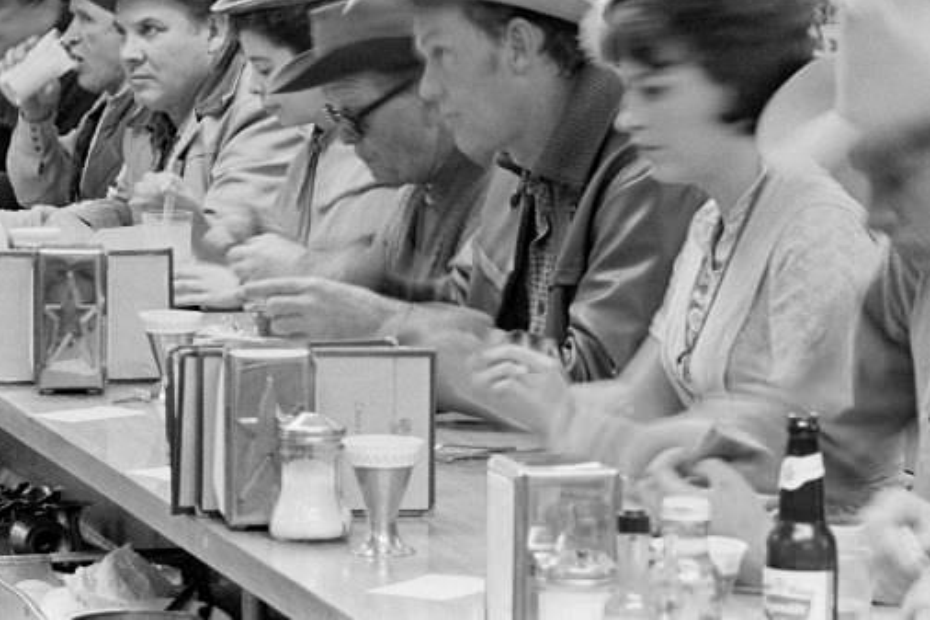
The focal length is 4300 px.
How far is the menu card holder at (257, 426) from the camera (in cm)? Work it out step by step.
Endpoints: (269, 346), (261, 528)
Physical size ≈ 19.0 cm
Apparent size = √((269 - 261)² + (528 - 346)²) = 182 px
Distance from the camera = focal length · physical size / apparent size = 4300 · 19.0 / 182 = 448.9 cm
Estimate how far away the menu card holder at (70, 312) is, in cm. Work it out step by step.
Endpoints: (72, 248), (70, 393)
Physical size ≈ 20.0 cm
Apparent size = √((72 - 70)² + (393 - 248)²) = 145 px
Distance from the camera = focal length · physical size / apparent size = 4300 · 20.0 / 145 = 593.1 cm
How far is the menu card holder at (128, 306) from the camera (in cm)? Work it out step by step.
Endpoints: (139, 249), (139, 382)
Physical size ≈ 18.6 cm
Apparent size = 382 - 249 = 133 px
Distance from the camera = focal length · physical size / apparent size = 4300 · 18.6 / 133 = 601.4 cm
